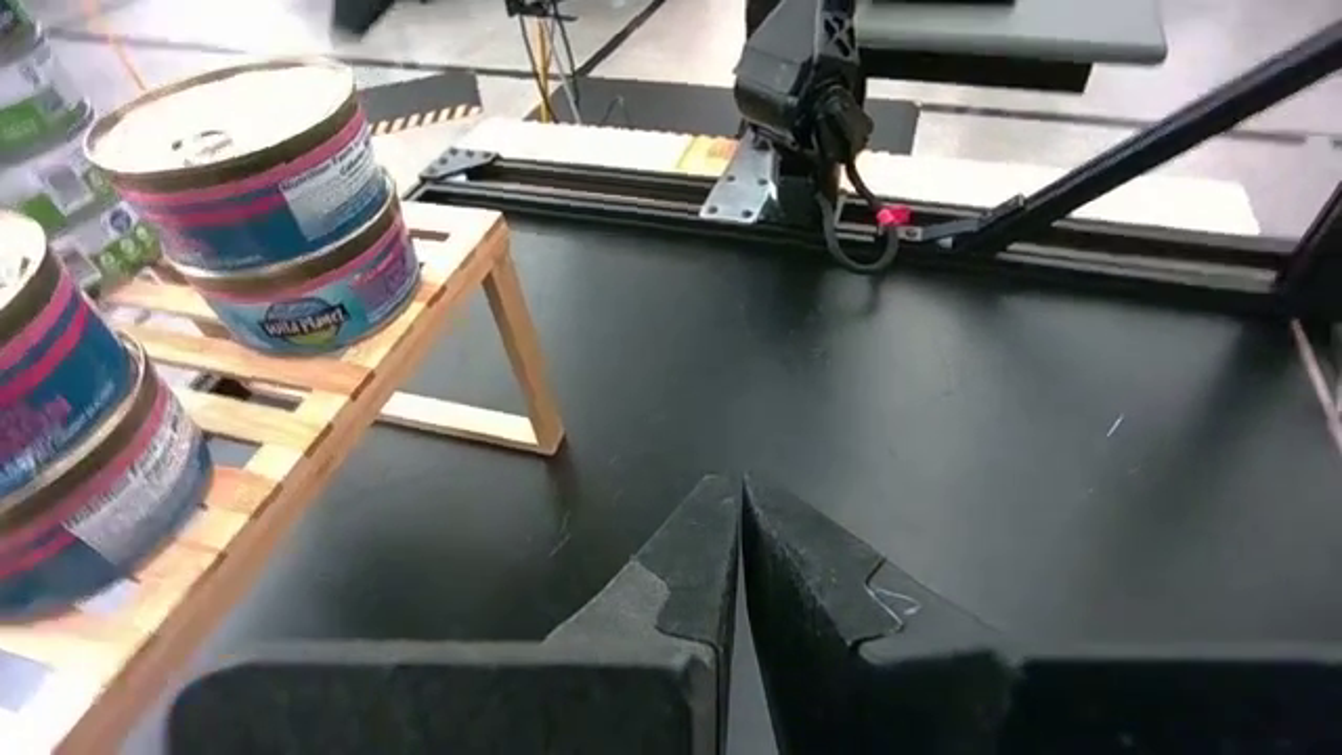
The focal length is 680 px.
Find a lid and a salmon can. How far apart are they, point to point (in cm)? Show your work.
Lid: at (240, 108), depth ≈ 23.2 cm
Salmon can: at (91, 521), depth ≈ 18.6 cm
Difference across the image ≈ 13.4 cm
Depth difference = 23.2 - 18.6 = 4.6 cm
Total distance = √(difference across the image² + depth difference²) = √(13.4² + 4.6²) = 14.2 cm
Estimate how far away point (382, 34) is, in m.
3.538
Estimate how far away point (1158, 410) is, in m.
0.423
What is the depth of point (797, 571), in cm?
7.2
